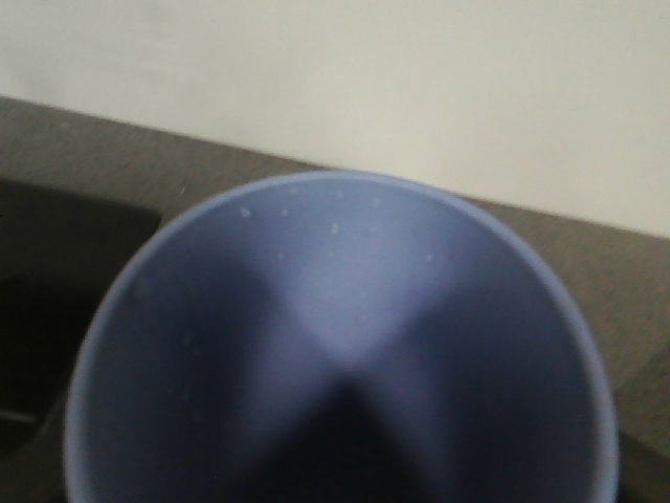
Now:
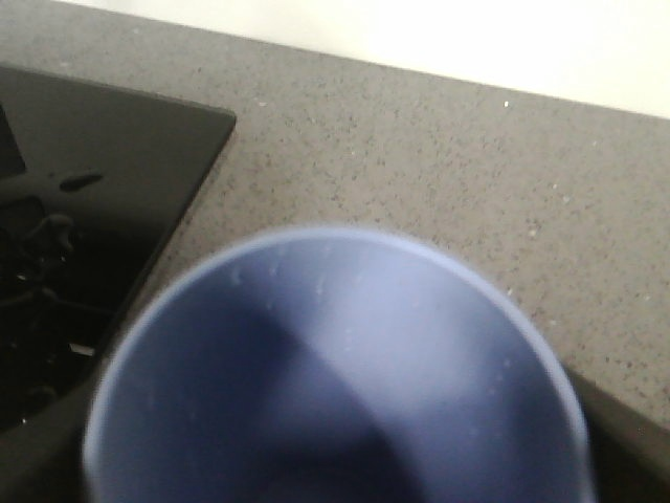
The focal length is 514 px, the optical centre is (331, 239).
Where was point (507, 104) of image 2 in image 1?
hidden
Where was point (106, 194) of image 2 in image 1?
[26, 298]
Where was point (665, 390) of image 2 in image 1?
hidden
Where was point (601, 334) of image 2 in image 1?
hidden
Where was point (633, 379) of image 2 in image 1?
hidden
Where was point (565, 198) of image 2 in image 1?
hidden
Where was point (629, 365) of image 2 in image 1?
hidden
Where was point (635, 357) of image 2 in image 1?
hidden
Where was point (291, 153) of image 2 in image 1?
hidden
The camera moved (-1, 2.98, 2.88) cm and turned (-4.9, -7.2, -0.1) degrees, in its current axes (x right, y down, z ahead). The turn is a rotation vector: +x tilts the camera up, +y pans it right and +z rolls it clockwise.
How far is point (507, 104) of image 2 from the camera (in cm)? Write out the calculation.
Same point in image 1: hidden, so can't triangulate
Depth ≈ 36.9 cm
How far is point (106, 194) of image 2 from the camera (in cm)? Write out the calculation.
Same point in image 1: (26, 298)
Lens distortion: small
Corrected for the turn = (26, 298) rotated by (4.9, 7.2, 0.1) degrees = (109, 251)
Parallax in y = 251 − 194 = 57 px
Pixels from centre = 251 − 239 = 12 px
Depth = (focal length × move down − pixels from centre × move ahead) / parallax = (514 × 2.98 − 12 × 2.88) / 57 = (1531.72 − 34.56) / 57 = 1497.16 / 57 = 26.3 cm
